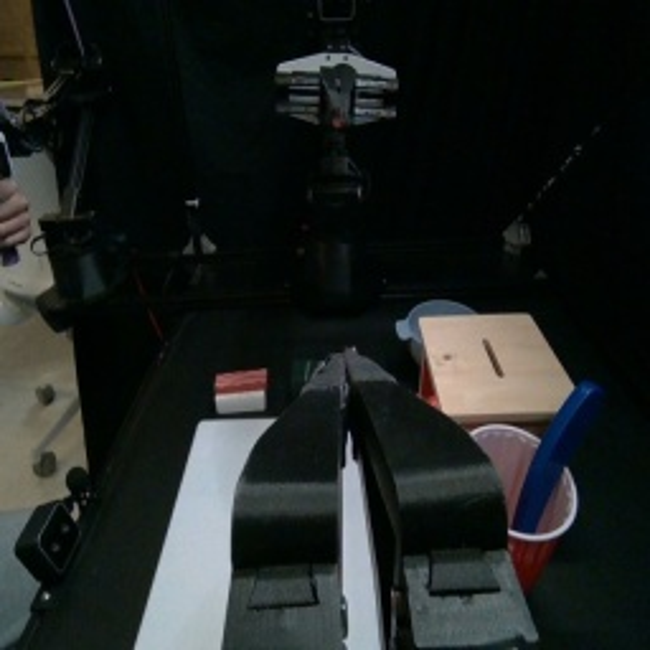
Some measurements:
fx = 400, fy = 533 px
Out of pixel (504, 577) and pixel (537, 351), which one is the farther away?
pixel (537, 351)
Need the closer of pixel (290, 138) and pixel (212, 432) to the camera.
pixel (212, 432)
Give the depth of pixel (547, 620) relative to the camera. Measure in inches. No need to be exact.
14
